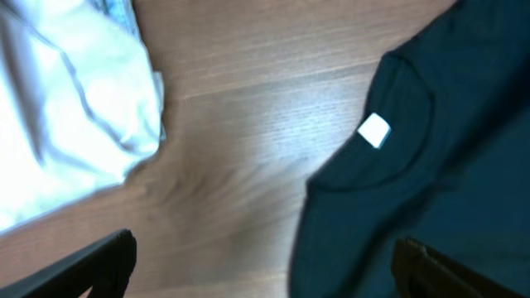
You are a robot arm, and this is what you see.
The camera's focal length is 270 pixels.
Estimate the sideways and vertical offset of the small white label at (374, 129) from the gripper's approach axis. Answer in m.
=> right: 0.13 / down: 0.04
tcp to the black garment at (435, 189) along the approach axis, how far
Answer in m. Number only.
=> 0.19
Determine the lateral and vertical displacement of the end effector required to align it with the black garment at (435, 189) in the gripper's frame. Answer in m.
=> right: 0.20 / down: 0.10
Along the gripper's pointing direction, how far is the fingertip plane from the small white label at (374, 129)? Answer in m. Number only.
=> 0.22
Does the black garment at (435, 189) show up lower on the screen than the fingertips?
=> no
